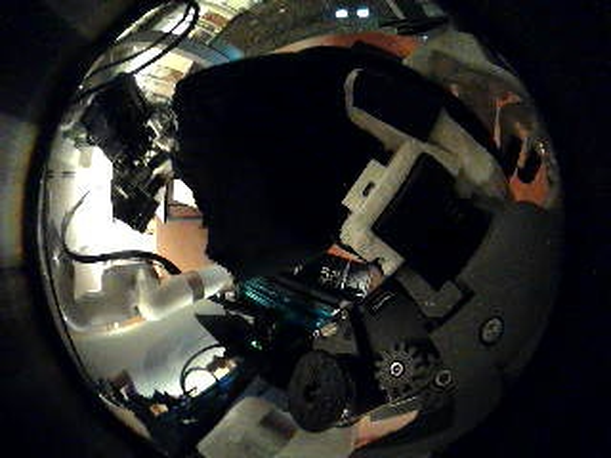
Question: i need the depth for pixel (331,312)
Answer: around 12.3 inches

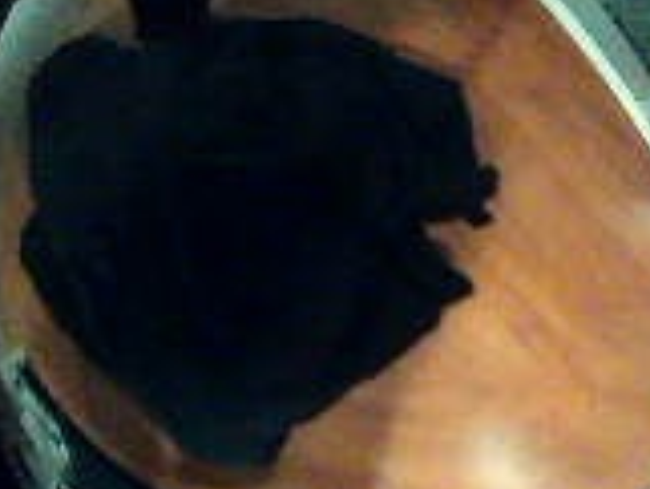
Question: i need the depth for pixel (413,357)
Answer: around 9.3 inches

